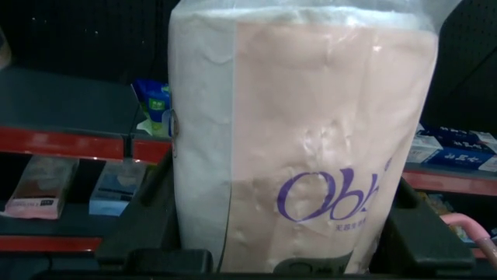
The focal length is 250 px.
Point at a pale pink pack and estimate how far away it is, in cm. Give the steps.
Position in the image: (36, 201)
Edge pixels: (20, 179), (64, 195)
Span in the image = √((64 − 20)² + (195 − 179)²) = 47 px
Real span ≈ 12.8 cm
Distance from the camera = focal length × real span / span in the image = 250 × 12.8 / 47 = 68.1 cm
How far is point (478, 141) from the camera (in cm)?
62.3
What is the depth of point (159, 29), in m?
0.587
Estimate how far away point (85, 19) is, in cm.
55.4
